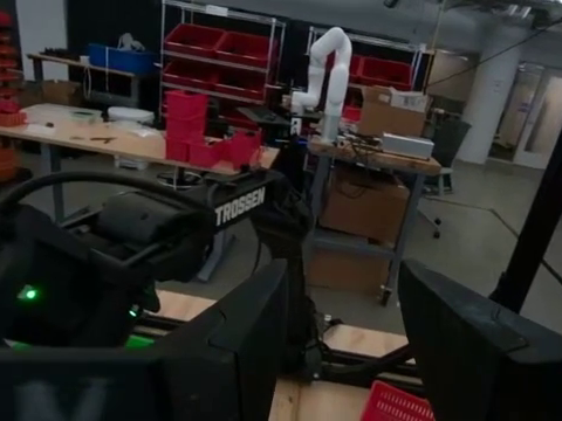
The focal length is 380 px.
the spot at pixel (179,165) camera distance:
226 centimetres
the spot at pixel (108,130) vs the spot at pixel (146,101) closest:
the spot at pixel (108,130)
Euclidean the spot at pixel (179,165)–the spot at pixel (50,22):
388 centimetres
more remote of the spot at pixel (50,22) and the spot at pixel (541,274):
the spot at pixel (50,22)
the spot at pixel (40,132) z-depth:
232 centimetres
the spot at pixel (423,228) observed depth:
403 centimetres
